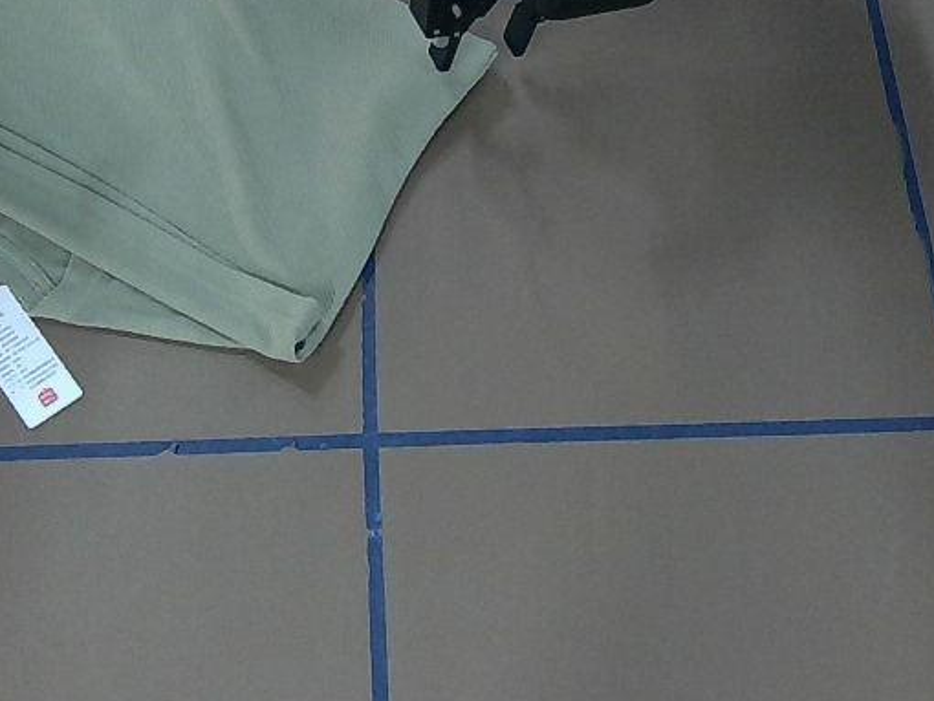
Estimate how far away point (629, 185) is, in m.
0.923
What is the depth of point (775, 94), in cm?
96.3
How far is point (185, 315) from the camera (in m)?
0.852
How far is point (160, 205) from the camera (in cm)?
89.3
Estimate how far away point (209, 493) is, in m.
0.814
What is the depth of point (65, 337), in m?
0.852
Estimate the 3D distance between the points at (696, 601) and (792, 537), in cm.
7.7
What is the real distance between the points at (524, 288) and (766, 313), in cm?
17.0
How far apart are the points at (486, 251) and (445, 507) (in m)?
0.186
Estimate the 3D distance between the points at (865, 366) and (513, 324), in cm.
24.5
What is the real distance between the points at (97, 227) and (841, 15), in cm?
59.4
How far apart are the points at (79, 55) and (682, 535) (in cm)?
55.2
